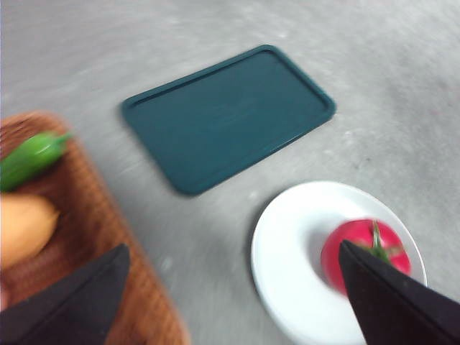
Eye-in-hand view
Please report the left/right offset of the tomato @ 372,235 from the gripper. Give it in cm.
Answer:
right 13.0 cm
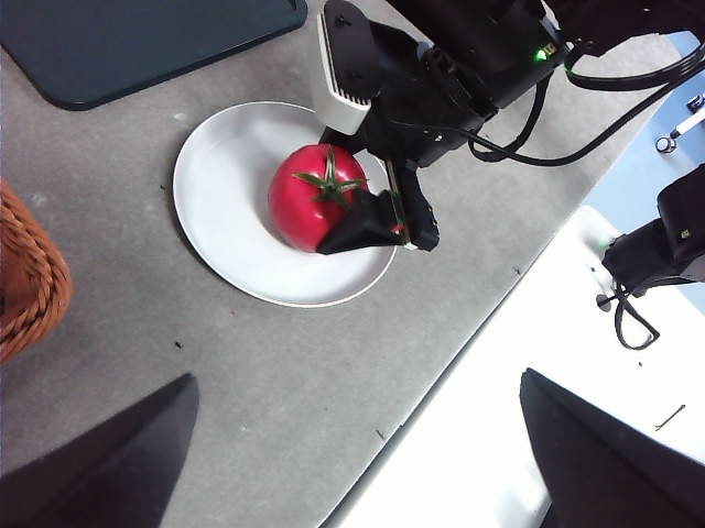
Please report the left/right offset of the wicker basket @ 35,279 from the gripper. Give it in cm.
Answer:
left 17.4 cm
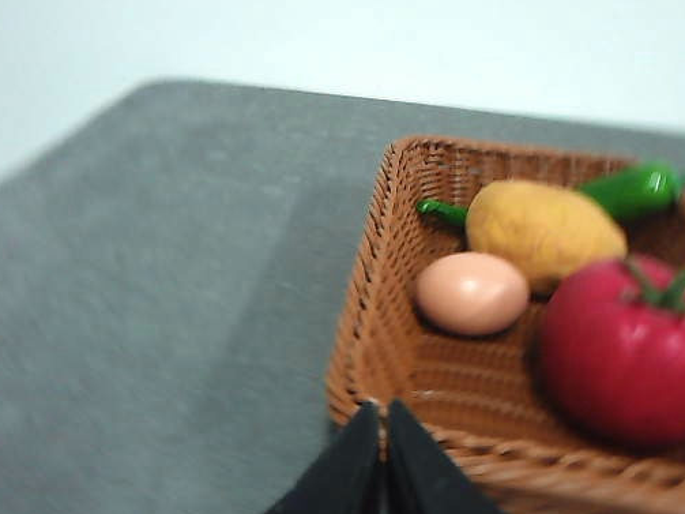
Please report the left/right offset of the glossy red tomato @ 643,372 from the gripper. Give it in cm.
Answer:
right 10.0 cm
